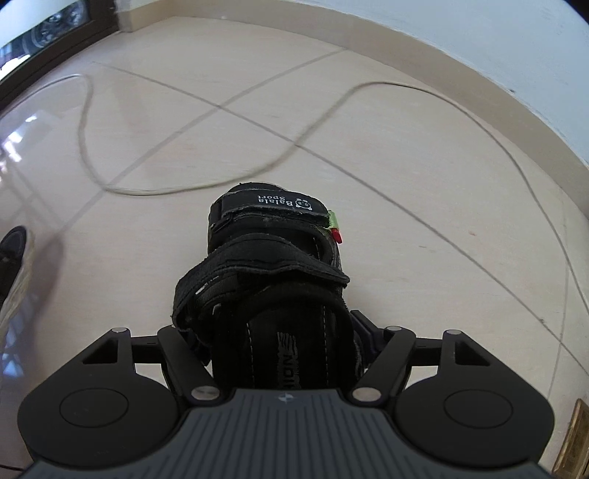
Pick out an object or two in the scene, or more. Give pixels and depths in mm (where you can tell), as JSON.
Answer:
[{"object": "tiles", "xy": [405, 165], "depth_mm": 314}, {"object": "beige skirting", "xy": [485, 87], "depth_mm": 373}, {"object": "shoe", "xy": [14, 265]}, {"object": "dark-framed glass door", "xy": [55, 26]}, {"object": "matching black sandal", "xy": [272, 258], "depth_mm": 95}]

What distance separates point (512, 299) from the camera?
0.229 metres

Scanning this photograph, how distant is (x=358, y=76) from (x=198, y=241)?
1.400 ft

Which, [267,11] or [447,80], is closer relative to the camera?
[447,80]

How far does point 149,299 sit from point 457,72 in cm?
64.4

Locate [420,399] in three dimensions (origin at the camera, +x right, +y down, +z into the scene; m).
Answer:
(0.031, 0.035, 0.051)

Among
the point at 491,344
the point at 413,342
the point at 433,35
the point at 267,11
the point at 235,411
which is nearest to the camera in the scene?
the point at 235,411

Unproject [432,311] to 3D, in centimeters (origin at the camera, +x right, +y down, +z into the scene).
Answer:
(13.6, 5.9, 22.4)

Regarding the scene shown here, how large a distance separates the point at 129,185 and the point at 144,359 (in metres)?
0.262

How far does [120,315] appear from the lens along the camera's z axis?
207 millimetres

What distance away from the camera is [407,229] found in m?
0.267

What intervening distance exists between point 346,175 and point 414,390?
10.70 inches

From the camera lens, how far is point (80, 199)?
26.8cm

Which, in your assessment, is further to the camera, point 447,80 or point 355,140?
point 447,80

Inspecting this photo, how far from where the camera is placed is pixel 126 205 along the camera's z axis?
265 mm

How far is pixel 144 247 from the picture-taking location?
24.2 centimetres

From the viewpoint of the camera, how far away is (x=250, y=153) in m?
0.308

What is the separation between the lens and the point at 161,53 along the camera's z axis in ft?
1.604
